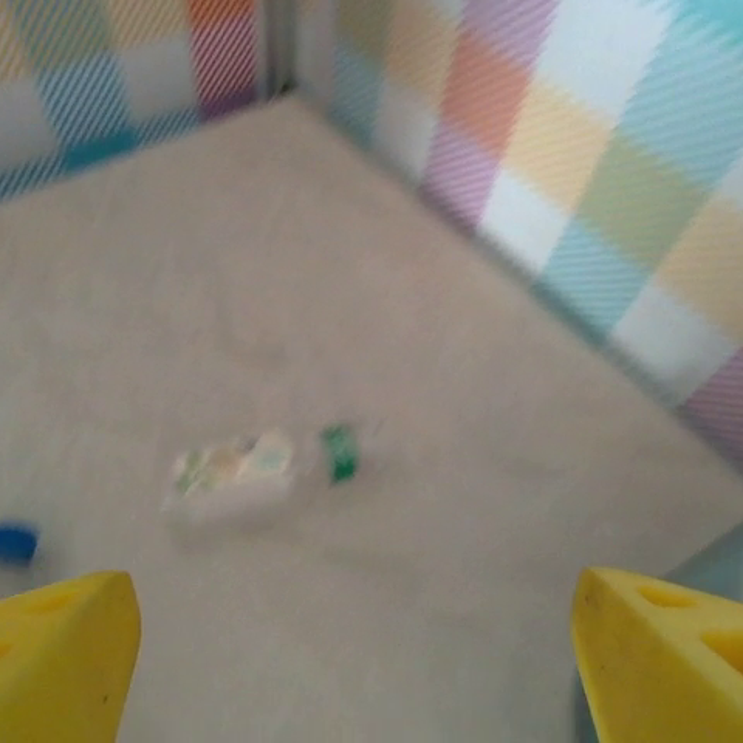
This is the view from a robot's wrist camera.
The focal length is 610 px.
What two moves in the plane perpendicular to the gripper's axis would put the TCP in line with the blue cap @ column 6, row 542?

left: 8.6 inches, down: 7.6 inches

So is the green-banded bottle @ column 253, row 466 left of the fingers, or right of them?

left

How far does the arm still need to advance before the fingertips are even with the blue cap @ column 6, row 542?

9.0 inches

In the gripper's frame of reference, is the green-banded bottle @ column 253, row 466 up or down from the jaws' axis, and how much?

down: 6.3 inches

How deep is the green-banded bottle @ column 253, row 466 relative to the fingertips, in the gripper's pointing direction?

10.5 inches

